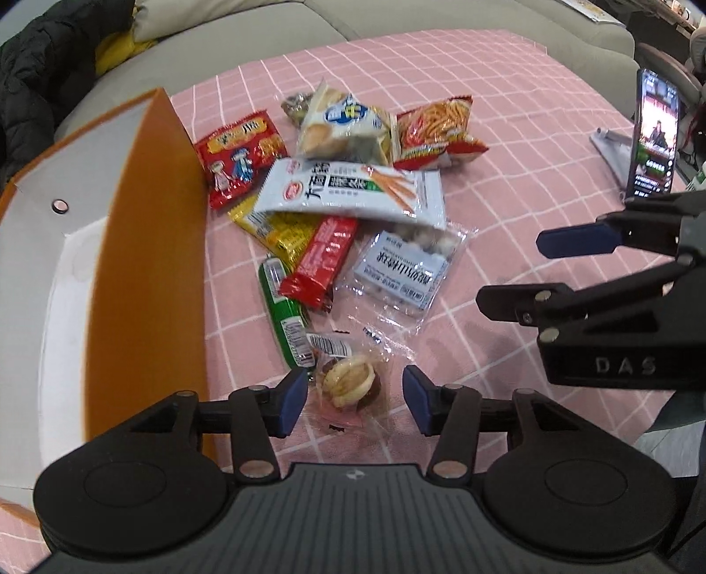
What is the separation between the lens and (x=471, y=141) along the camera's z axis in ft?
0.790

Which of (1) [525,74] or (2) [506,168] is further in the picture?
(1) [525,74]

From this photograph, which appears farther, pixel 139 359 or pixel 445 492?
pixel 139 359

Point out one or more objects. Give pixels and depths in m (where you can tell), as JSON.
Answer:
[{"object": "orange cardboard box", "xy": [149, 247], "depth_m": 0.164}, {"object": "small clear-wrapped round pastry", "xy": [348, 383]}, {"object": "green stick packet", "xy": [284, 311], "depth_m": 0.208}]

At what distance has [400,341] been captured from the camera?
0.215 metres

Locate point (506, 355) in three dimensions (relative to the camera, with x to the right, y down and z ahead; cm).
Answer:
(10.5, 4.1, 20.7)

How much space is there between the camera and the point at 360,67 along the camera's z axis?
0.379 m

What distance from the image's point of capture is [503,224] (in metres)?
0.250

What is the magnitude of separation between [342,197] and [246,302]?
103 mm

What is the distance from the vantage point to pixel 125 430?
0.064 meters

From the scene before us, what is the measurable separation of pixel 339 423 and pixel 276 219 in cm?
15.7

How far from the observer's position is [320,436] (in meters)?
0.191

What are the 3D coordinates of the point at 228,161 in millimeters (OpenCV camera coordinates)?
(-116, -123, 270)

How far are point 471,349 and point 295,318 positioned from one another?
11.9cm

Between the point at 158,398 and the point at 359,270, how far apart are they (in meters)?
0.148

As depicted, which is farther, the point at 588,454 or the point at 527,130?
the point at 527,130

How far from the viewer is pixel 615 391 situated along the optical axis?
0.602 feet

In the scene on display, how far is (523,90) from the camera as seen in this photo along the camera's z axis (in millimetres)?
351
